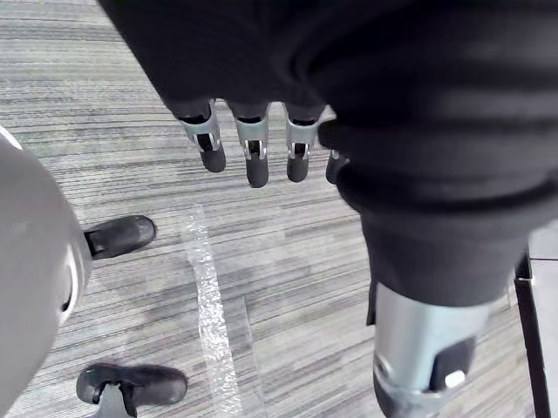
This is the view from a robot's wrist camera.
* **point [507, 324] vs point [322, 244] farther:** point [507, 324]
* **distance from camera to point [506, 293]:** 106.6 cm
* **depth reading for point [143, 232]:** 47.9 cm
